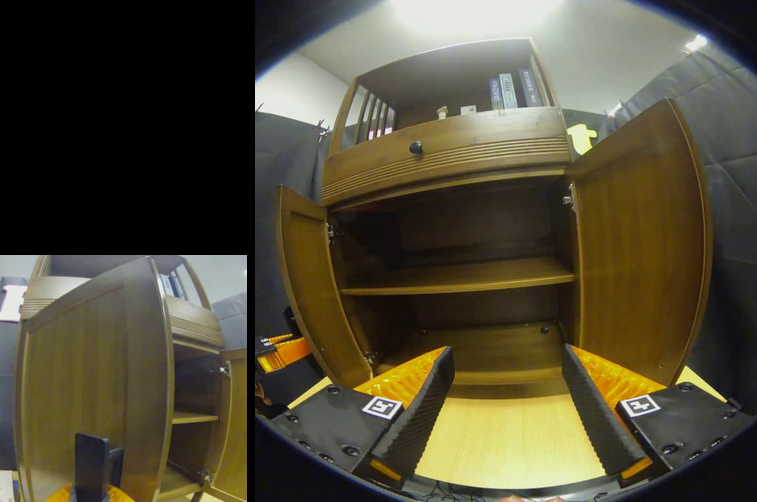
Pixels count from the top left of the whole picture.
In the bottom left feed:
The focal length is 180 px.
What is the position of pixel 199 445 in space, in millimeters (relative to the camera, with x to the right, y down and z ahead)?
(299, 266, 573)

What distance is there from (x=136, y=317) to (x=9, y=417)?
2.771 feet

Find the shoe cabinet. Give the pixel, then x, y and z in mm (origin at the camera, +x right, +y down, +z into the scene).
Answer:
(191,325), at (208, -183, 480)

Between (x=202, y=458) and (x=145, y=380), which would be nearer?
(x=145, y=380)

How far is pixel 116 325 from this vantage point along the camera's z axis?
170 mm

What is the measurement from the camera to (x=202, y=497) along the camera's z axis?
0.496m

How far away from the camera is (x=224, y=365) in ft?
1.680

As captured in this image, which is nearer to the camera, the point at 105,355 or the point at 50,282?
the point at 105,355

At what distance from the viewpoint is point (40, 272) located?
1.314ft

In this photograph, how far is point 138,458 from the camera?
13.4 cm

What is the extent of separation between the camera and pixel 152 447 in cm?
12.8

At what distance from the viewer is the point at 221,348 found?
52.1cm

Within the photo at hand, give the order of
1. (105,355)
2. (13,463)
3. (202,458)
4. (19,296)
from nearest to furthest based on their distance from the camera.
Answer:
(105,355)
(202,458)
(13,463)
(19,296)

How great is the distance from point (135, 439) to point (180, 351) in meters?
0.479

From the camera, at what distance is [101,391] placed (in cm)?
17.4

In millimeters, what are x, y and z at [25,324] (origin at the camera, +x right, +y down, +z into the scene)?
(-199, -141, 318)

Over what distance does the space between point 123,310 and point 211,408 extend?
525mm

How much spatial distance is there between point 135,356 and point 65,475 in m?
0.198
